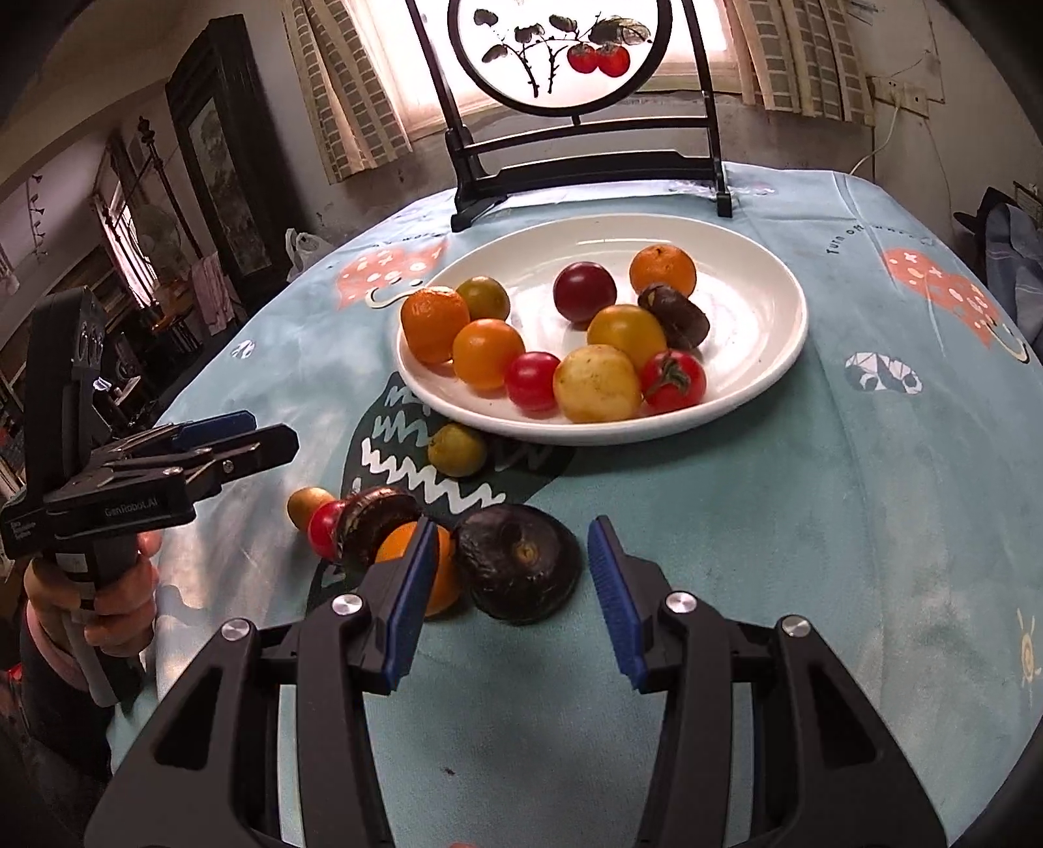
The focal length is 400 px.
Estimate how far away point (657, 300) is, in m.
0.184
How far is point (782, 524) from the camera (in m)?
0.129
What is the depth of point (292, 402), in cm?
29.3
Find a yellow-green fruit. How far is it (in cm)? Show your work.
Position in the image: (457, 450)
Endpoints: (437, 431), (478, 472)
Apparent size = sqrt((478 - 437)^2 + (472 - 431)^2) = 58 px
Real size ≈ 2.7 cm
Distance = focal length * real size / apparent size = 400 * 2.7 / 58 = 18.6 cm
